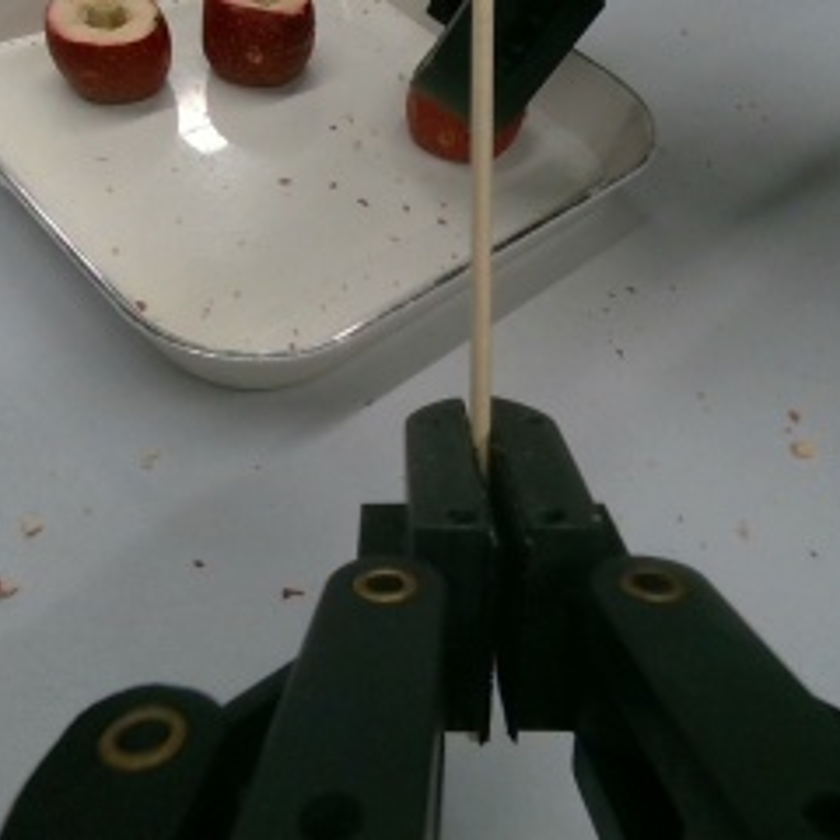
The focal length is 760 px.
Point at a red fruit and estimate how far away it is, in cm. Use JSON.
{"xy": [110, 43], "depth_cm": 17.7}
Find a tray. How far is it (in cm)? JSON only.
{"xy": [253, 211], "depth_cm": 17.8}
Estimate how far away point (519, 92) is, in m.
0.166
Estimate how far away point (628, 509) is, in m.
0.150
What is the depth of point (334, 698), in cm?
5.7
